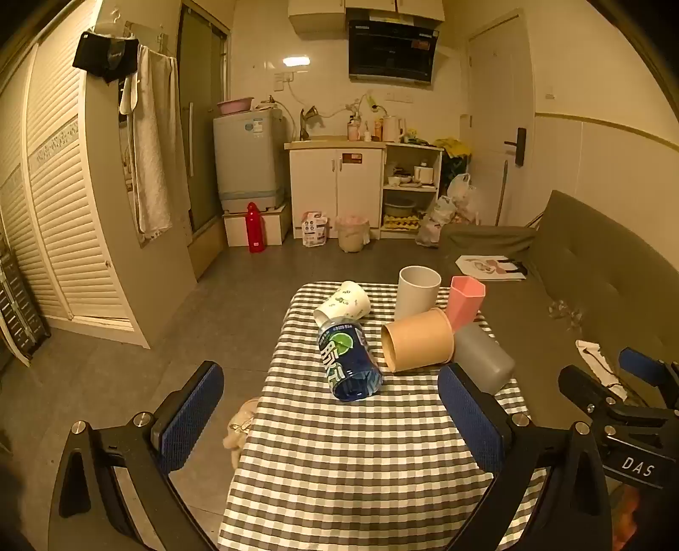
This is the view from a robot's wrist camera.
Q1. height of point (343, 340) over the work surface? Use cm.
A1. It's 6.4 centimeters up.

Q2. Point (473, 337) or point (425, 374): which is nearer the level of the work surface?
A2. It's point (425, 374).

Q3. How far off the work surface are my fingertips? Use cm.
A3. The drop is 20.6 centimeters.

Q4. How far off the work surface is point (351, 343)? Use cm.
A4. It's 6.5 centimeters up.

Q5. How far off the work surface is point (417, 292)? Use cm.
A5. Its height is 8.9 centimeters.

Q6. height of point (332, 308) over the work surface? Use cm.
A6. It's 5.4 centimeters up.

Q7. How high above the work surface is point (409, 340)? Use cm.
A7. Its height is 6.7 centimeters.

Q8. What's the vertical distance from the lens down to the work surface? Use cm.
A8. The camera is at 30.5 centimeters.

